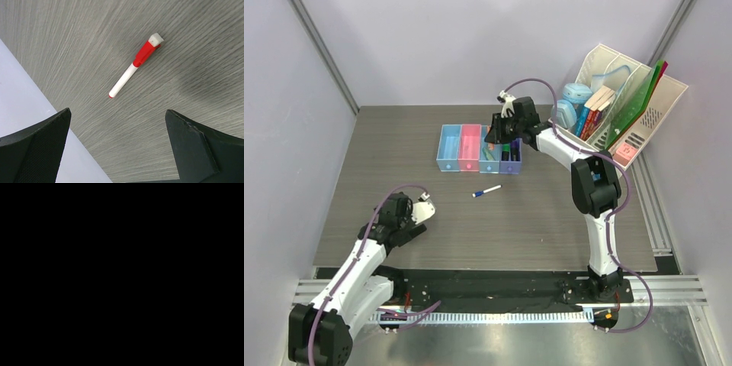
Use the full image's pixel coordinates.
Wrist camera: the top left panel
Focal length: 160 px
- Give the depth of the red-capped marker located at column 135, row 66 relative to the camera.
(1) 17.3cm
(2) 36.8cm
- 1
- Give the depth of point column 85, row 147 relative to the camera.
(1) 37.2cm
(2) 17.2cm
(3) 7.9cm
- 1
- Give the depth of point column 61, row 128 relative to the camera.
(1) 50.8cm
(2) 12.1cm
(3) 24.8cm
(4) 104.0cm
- 2
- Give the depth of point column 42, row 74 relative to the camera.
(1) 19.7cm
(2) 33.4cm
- 2
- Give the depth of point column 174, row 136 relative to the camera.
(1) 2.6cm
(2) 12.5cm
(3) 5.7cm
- 2
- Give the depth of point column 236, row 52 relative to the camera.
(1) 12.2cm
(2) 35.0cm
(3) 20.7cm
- 1
